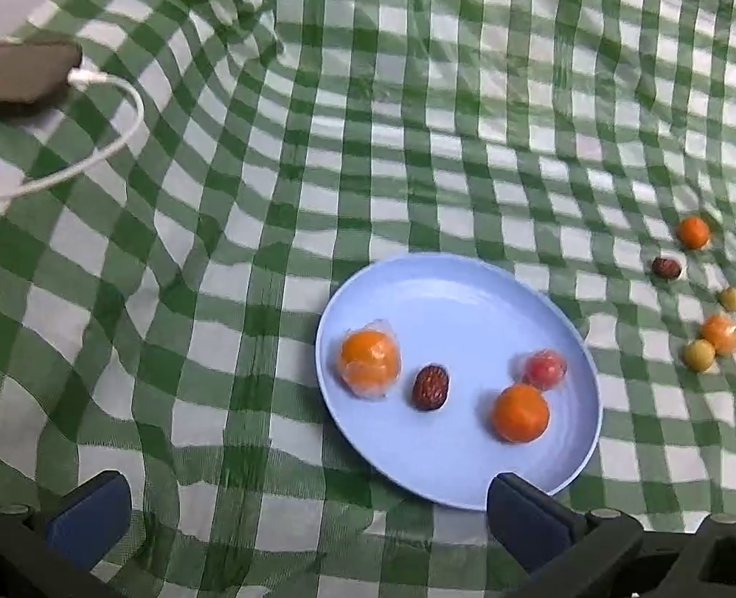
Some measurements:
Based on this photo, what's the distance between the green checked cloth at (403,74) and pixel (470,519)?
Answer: 47.3 cm
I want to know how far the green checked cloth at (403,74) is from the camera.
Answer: 57.9 cm
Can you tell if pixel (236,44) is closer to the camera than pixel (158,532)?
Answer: no
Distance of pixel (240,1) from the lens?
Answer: 46.4 cm
